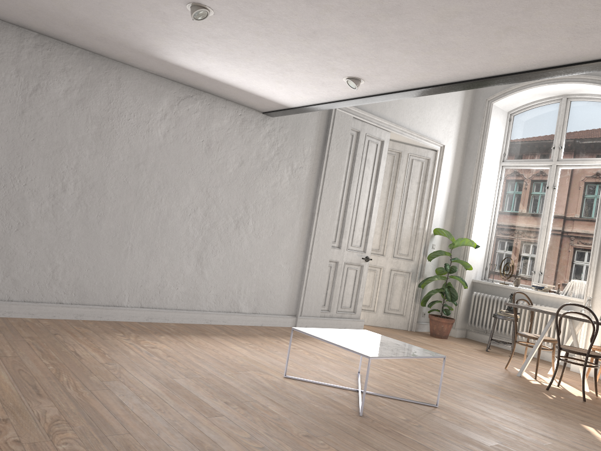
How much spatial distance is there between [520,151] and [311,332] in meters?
5.87

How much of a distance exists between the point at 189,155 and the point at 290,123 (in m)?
1.39

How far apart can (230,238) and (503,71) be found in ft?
11.1

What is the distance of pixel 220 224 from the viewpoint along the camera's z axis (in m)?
5.78

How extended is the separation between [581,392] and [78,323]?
510 cm

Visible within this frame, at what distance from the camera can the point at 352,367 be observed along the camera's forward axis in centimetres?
480

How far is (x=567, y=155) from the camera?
7738 millimetres

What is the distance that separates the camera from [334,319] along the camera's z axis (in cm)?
696

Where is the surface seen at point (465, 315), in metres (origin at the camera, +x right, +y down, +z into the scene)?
(2.63, 1.36, 8.28)

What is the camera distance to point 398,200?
790 cm

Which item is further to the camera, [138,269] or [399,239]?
[399,239]

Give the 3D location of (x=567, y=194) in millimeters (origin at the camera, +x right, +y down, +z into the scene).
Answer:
(3926, -518, 7644)

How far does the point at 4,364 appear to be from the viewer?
10.7 ft

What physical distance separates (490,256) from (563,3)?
6281 mm

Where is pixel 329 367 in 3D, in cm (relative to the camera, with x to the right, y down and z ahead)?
(26, 123, 467)

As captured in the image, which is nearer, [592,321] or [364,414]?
[364,414]

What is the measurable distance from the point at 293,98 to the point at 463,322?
4.91m

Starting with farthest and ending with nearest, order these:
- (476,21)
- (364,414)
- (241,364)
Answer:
(241,364) > (364,414) > (476,21)

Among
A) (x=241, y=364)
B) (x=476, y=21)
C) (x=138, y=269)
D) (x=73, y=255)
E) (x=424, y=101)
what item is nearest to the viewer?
(x=476, y=21)

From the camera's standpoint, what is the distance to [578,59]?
321 cm

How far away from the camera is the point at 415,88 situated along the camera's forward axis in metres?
4.27

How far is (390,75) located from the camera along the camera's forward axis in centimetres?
406

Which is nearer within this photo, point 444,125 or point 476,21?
point 476,21
